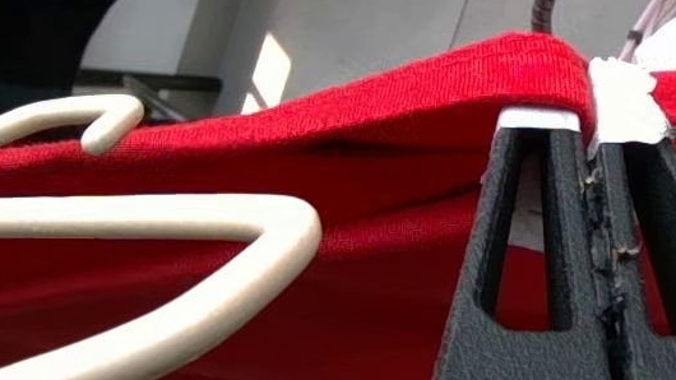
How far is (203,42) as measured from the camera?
162.3 centimetres

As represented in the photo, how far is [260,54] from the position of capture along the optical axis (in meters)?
1.541

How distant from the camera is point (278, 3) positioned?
1523 millimetres

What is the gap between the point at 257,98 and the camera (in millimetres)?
1515

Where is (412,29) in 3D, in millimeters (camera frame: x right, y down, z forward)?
(110, -234, 1207)

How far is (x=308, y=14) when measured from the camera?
1.438 m

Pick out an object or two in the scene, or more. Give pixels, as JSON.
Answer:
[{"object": "white label", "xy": [629, 102]}]

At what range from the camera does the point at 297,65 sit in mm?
1432

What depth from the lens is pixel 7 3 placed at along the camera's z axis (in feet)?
2.042

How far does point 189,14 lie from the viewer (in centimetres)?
159.3
